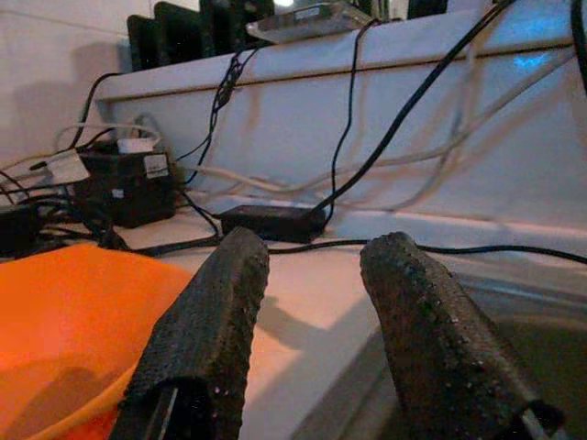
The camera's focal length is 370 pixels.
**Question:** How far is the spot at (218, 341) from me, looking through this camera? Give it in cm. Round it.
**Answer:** 6 cm

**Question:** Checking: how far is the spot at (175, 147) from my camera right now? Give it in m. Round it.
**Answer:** 0.60 m

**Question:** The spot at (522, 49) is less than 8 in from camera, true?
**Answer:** no

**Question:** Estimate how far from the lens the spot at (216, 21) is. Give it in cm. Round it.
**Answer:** 60 cm

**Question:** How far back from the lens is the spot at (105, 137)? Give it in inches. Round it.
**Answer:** 27 in

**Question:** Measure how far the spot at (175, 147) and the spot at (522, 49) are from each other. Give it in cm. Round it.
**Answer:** 48 cm

